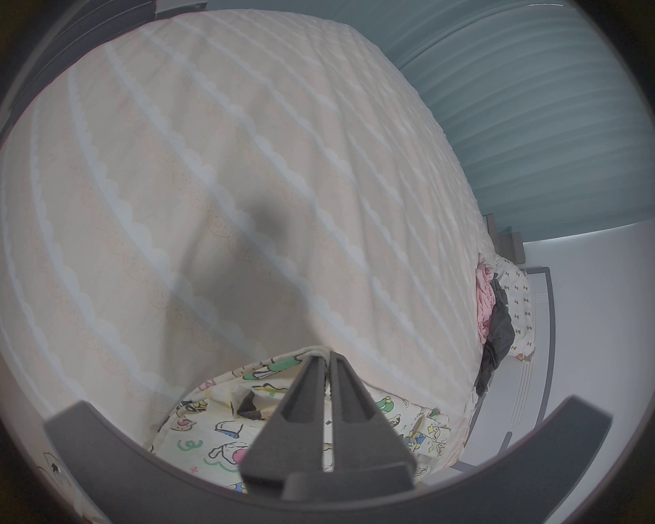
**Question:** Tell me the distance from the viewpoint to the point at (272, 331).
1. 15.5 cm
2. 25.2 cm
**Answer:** 1

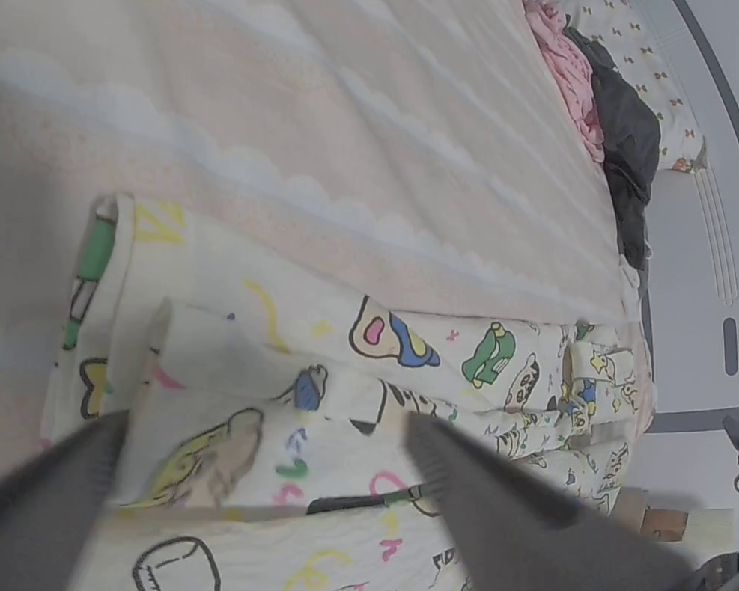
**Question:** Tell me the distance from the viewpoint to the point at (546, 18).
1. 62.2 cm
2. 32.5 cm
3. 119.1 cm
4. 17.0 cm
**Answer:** 1

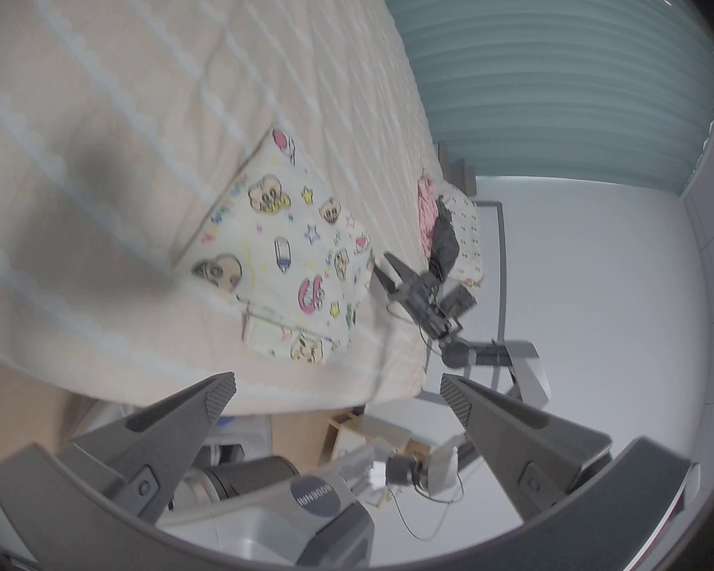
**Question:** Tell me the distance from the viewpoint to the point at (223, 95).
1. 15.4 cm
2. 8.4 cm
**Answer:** 1

